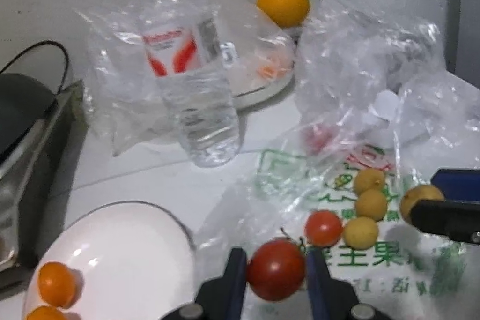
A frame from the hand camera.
If the red tomato seen at column 277, row 263 were picked up and set down at the white plate seen at column 129, row 252, it would have traveled across the image to the left.
Relative to the white plate seen at column 129, row 252, the red tomato seen at column 277, row 263 in camera depth is closer.
